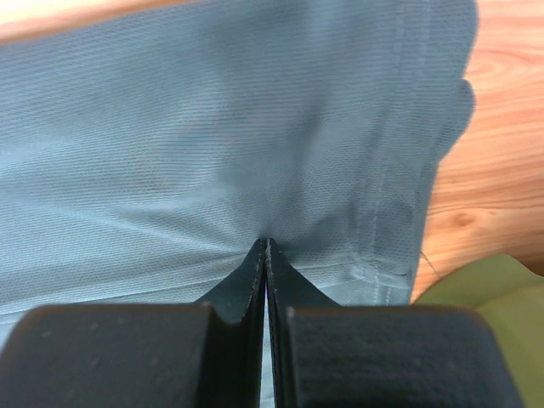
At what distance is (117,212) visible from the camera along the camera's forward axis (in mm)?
147

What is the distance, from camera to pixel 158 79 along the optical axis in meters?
0.114

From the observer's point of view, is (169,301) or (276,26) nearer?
(276,26)

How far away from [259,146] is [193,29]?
0.046 m

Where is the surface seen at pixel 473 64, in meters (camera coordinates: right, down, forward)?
(0.069, -0.047, 0.110)

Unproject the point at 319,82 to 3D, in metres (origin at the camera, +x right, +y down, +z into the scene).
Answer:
(0.018, -0.043, 0.117)

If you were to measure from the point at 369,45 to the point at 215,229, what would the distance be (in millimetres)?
98

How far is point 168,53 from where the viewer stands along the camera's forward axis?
11.0 cm

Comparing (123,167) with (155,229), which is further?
(155,229)

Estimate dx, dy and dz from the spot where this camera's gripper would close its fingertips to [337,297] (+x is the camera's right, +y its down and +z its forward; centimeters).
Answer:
(3.7, 2.9, 2.3)

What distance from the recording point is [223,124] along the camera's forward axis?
122mm

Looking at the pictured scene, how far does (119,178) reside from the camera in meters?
0.135

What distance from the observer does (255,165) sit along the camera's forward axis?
0.133 meters

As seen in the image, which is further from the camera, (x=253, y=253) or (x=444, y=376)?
(x=253, y=253)

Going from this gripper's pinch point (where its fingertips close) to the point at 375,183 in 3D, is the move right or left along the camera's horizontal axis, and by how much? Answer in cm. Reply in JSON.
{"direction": "right", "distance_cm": 4.6}

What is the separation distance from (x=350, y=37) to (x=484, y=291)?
12.8 centimetres

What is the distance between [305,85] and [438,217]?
8.5 centimetres

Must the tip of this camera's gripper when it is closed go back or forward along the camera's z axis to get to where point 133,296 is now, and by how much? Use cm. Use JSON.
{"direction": "forward", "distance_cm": 2.8}

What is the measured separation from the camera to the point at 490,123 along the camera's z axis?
0.122 metres

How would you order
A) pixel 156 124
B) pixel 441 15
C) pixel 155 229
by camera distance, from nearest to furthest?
pixel 441 15 < pixel 156 124 < pixel 155 229

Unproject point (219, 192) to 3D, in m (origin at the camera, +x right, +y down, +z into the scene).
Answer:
(-0.021, -0.004, 0.141)

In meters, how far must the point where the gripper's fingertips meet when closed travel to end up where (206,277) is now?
0.041

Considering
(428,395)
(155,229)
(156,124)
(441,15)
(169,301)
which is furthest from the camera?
(169,301)

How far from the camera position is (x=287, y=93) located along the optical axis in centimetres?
11.8

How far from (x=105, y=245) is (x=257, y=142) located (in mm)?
93

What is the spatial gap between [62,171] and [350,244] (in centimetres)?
12.8

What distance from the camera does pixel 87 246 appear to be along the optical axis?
0.522 ft
